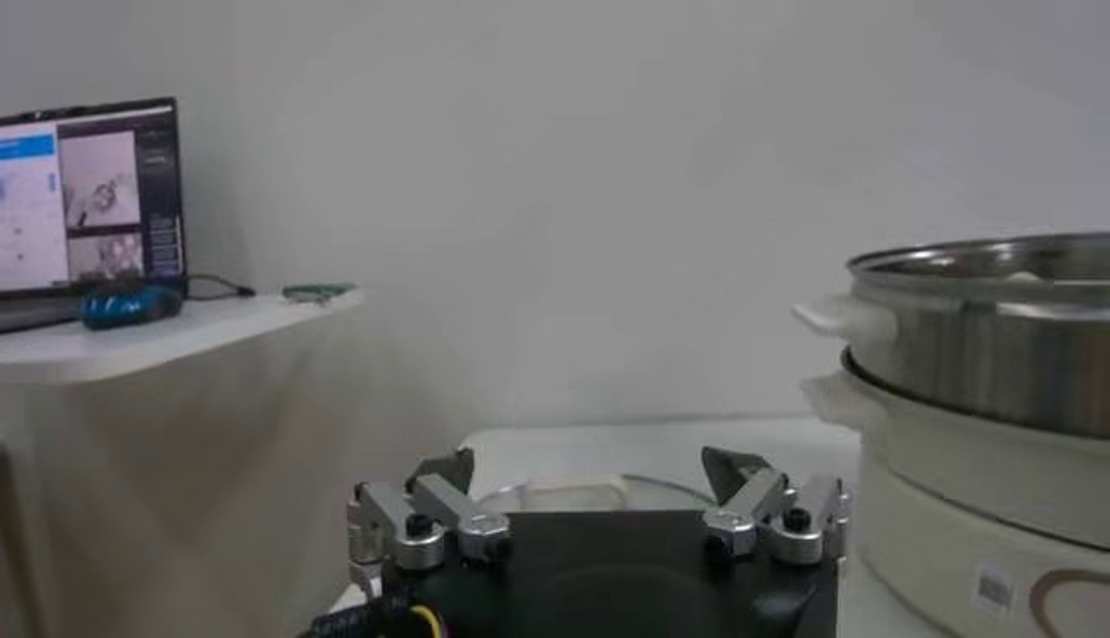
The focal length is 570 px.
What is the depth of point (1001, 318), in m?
0.281
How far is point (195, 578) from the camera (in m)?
0.921
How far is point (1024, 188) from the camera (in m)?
0.631
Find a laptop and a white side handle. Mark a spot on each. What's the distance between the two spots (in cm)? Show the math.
Laptop: pixel (91, 158), depth: about 73.9 cm
White side handle: pixel (845, 318), depth: about 35.5 cm
Offset across the image: about 82.2 cm
Depth offset = 73.9 - 35.5 = 38.4 cm
Distance = sqrt(offset across the image^2 + depth offset^2) = sqrt(82.2^2 + 38.4^2) = 90.7 cm
